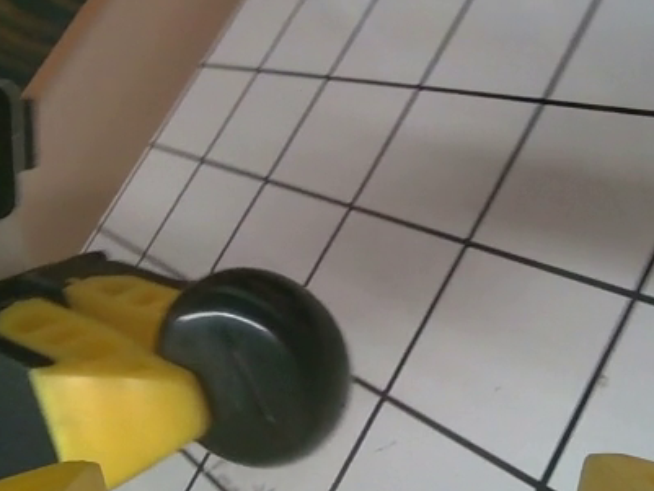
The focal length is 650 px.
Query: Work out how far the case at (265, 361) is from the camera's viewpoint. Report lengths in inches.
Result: 5.5 in or so.
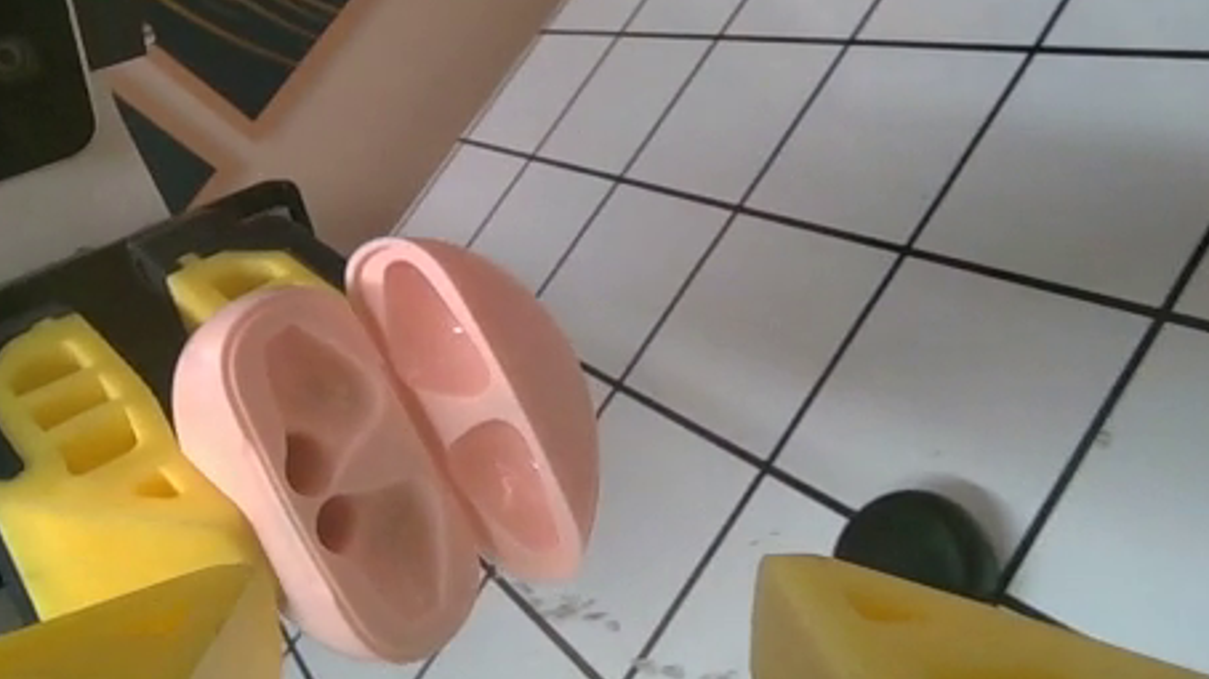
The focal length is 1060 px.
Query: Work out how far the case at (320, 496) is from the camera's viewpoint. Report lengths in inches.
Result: 4.8 in or so.
